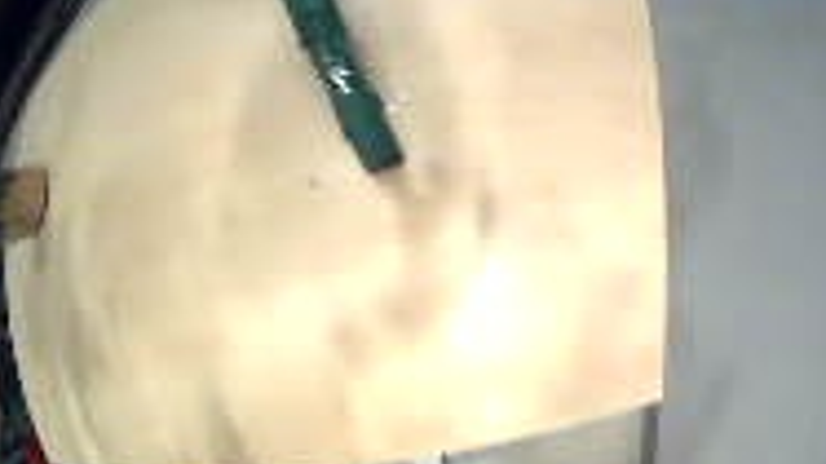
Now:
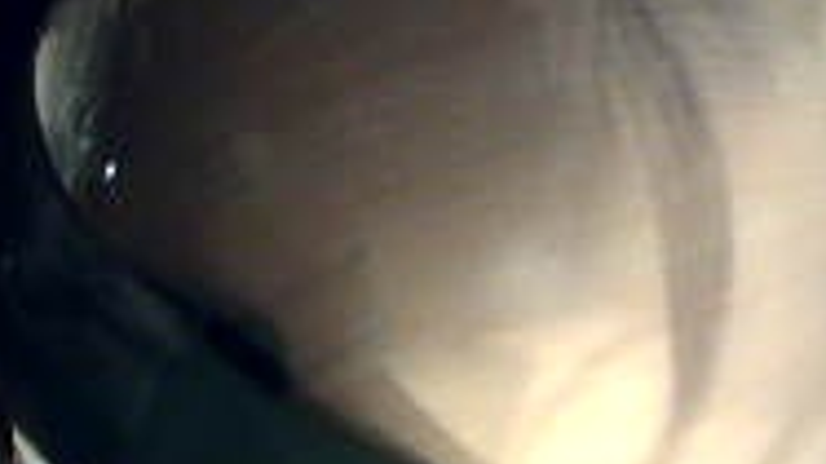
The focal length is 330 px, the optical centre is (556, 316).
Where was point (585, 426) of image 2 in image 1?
[437, 145]
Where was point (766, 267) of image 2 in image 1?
[489, 121]
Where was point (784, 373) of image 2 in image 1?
[501, 157]
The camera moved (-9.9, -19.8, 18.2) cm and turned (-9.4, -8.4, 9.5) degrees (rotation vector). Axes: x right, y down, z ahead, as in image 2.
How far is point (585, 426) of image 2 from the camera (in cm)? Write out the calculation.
Match in image 1: (437, 145)
Lens distortion: too large to triangulate
Estimated depth ≈ 6.6 cm
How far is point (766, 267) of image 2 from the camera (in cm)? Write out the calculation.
Match in image 1: (489, 121)
Lens distortion: too large to triangulate
Estimated depth ≈ 6.4 cm
